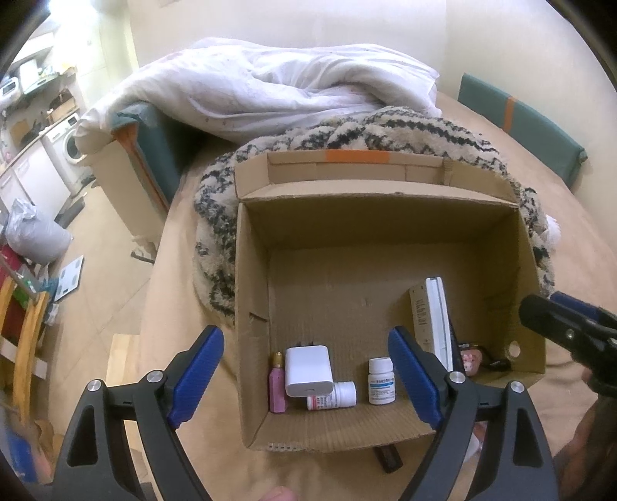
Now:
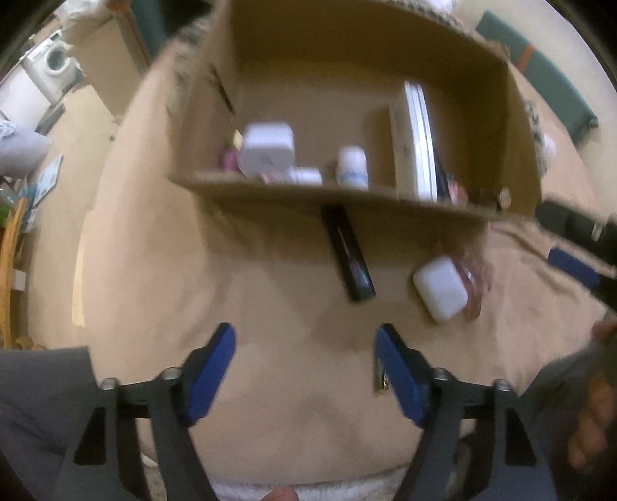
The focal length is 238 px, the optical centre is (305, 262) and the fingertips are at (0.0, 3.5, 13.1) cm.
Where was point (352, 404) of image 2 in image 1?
out of view
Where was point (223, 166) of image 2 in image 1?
[272, 391]
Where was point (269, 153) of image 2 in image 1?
[311, 386]
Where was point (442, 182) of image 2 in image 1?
[457, 359]
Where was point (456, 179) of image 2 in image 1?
[471, 344]
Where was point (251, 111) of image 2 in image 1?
[284, 319]
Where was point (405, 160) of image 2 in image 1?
[426, 354]
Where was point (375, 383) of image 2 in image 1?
out of view
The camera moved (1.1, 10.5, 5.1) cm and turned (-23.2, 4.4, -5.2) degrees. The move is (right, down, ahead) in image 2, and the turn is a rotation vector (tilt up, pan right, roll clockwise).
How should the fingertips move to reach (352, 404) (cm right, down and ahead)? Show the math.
Match in image 1: out of view, so can't triangulate
Depth ≈ 16.5 cm
Right of the camera ≈ 3.8 cm
Down from the camera ≈ 11.5 cm
From the fingertips = (right, down, depth) - fingertips = (3.8, 11.5, 16.5) - (0.0, 3.5, 13.1) = (3.8, 8.0, 3.4) cm
Would closing now pinch that exact spot? no
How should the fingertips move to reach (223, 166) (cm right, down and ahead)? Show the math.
Match in image 1: (272, 391)
Lens distortion: too large to triangulate
Depth ≈ 18.1 cm
Right of the camera ≈ -6.9 cm
Down from the camera ≈ -8.1 cm
From the fingertips = (right, down, depth) - fingertips = (-6.9, -8.1, 18.1) - (0.0, 3.5, 13.1) = (-6.9, -11.6, 5.0) cm
Would closing now pinch that exact spot? no
